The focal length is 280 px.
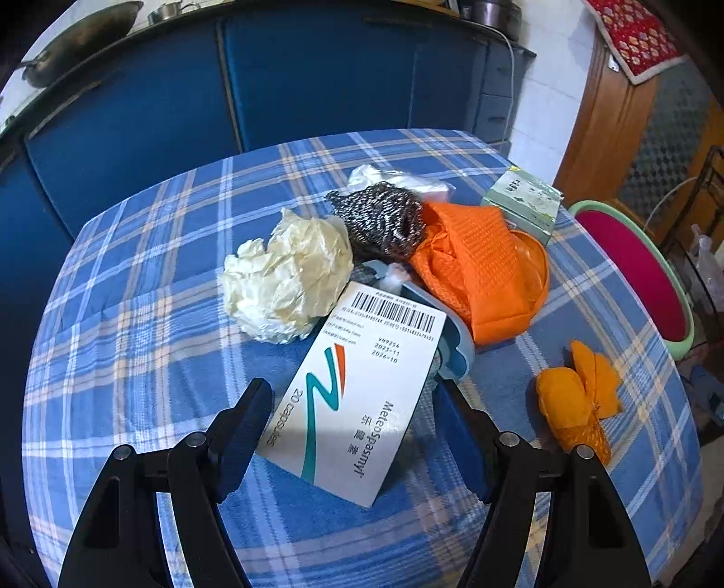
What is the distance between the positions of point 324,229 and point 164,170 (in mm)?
459

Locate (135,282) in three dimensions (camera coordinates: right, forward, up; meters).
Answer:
(-0.169, 0.165, 0.021)

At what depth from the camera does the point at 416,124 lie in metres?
0.657

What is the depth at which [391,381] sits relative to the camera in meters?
0.102

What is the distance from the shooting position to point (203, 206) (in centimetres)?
21.3

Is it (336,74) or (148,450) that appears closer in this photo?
(148,450)

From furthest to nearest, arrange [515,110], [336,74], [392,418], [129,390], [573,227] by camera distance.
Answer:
[515,110], [336,74], [573,227], [129,390], [392,418]

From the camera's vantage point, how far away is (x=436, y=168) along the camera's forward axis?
0.239m

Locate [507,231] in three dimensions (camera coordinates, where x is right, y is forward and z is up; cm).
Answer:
(8.7, 14.0, 4.5)

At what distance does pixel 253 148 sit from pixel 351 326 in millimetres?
505

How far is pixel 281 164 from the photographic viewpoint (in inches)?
9.75

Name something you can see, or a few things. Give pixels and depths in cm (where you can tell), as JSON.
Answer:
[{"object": "counter", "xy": [135, 316], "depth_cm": 14.8}, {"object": "white medicine carton", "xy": [362, 393], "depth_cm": 10.1}, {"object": "steel wool scourer", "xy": [385, 217], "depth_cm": 13.3}, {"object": "white plastic scrap", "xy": [388, 177]}, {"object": "crumpled cream-coloured wrapper", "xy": [289, 276], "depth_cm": 10.4}, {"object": "bright orange mesh bag", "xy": [479, 271]}]

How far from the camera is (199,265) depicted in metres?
0.170

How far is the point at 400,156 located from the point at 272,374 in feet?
0.786

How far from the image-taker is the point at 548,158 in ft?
3.051

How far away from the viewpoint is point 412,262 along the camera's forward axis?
14.1 centimetres

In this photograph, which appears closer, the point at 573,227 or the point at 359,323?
the point at 359,323

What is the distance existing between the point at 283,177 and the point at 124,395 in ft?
0.712
